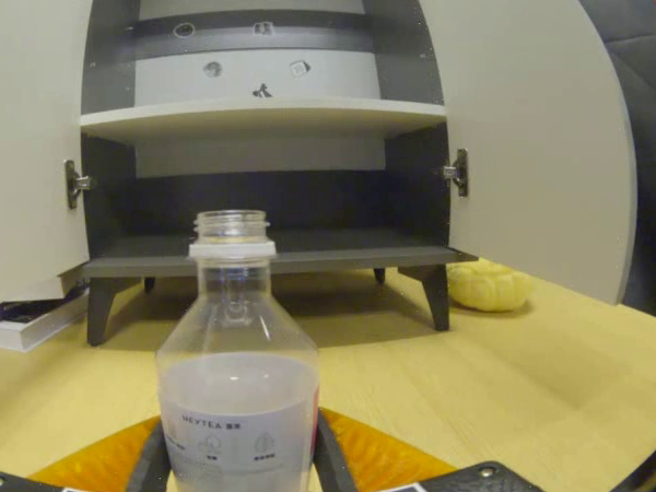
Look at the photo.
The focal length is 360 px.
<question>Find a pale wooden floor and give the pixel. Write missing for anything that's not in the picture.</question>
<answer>(494, 378)</answer>
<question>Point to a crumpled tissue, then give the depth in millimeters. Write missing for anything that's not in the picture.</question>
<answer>missing</answer>
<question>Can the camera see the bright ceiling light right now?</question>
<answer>no</answer>
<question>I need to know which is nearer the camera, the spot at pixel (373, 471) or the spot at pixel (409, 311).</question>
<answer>spot at pixel (373, 471)</answer>
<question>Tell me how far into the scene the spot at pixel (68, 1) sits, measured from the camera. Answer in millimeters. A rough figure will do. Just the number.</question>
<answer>238</answer>
